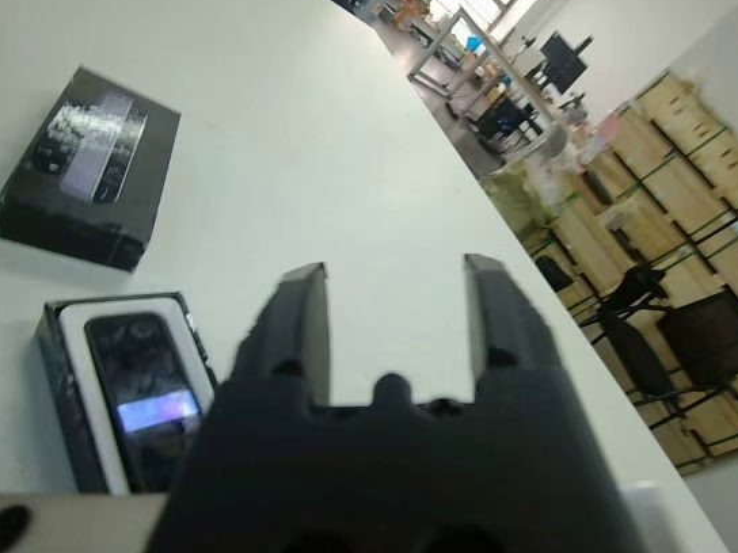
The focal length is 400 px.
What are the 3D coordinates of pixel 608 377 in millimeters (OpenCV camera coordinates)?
(335, 142, 536)

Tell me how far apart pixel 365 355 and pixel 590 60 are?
4566 mm

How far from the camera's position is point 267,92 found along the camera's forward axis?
0.41 m

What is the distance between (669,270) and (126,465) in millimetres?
3017

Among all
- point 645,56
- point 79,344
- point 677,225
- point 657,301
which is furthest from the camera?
point 645,56

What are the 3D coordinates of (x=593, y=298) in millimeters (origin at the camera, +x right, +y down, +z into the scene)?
(1455, 145, 2500)

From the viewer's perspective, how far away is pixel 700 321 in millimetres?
2012

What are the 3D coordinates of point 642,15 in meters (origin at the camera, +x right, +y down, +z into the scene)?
(2.438, -2.339, 3.411)

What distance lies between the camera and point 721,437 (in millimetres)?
2109

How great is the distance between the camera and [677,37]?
3154 millimetres

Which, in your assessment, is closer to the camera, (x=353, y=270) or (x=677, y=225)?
(x=353, y=270)

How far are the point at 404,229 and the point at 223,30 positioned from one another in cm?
27.4

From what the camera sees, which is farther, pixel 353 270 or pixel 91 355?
pixel 353 270

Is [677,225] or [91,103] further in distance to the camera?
[677,225]

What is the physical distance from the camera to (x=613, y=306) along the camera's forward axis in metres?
2.11

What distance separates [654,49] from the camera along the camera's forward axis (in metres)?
3.28

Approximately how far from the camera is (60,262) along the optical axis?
187 mm

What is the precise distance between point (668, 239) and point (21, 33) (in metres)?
3.20

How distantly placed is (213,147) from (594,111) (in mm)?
4172

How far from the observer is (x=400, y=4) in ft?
13.35

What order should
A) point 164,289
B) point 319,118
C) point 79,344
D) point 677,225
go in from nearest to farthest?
point 79,344 → point 164,289 → point 319,118 → point 677,225

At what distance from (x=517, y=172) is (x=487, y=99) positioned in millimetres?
2361

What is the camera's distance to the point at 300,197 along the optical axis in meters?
0.33
